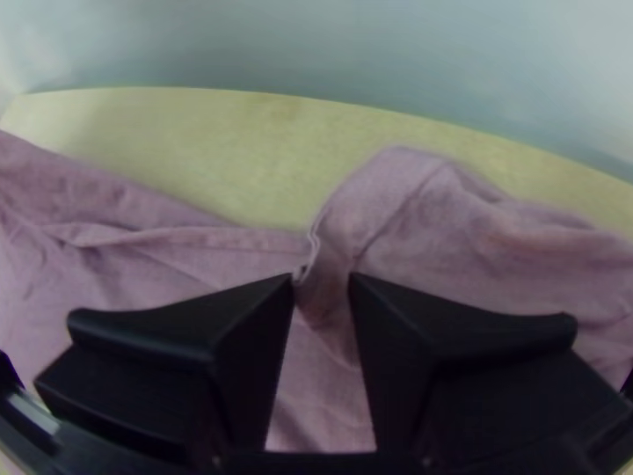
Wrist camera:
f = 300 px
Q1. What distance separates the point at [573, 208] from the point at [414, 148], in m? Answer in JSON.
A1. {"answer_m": 0.106}

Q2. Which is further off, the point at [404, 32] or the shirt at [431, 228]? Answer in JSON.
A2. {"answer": "point at [404, 32]"}

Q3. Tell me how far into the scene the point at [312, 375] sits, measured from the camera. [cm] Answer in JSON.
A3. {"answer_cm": 11.4}

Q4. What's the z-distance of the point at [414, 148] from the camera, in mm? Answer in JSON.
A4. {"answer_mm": 154}

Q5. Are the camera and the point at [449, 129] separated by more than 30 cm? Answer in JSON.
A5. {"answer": false}

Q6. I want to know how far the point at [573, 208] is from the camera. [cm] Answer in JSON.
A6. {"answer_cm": 12.9}

